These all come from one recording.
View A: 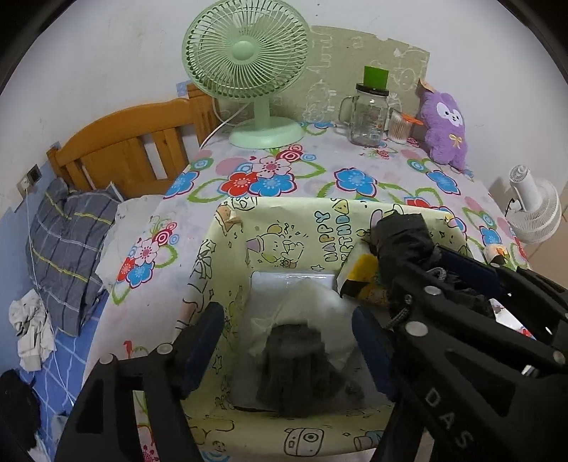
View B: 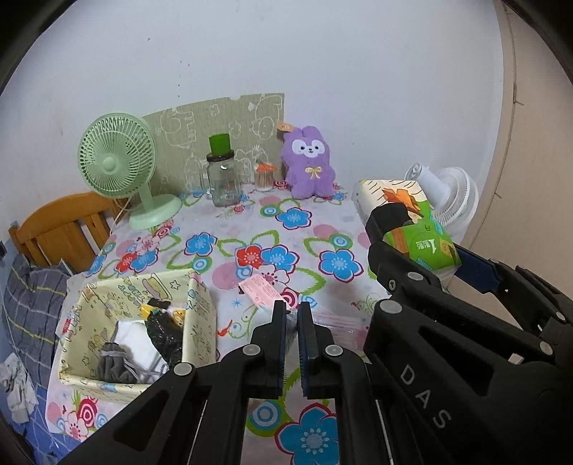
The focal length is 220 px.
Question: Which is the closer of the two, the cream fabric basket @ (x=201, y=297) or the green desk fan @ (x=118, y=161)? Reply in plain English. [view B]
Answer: Of the cream fabric basket @ (x=201, y=297) and the green desk fan @ (x=118, y=161), the lower depth value goes to the cream fabric basket.

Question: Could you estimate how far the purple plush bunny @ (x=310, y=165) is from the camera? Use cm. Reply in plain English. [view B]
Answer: As far as I can tell, the purple plush bunny @ (x=310, y=165) is 54.2 cm from the camera.

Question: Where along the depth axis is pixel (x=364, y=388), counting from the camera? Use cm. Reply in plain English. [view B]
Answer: Measured from the camera, pixel (x=364, y=388) is 5.2 cm away.

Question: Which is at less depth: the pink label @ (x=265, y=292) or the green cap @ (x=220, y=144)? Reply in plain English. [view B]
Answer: Looking at the pink label @ (x=265, y=292) and the green cap @ (x=220, y=144), what sits nearer the lens is the pink label.

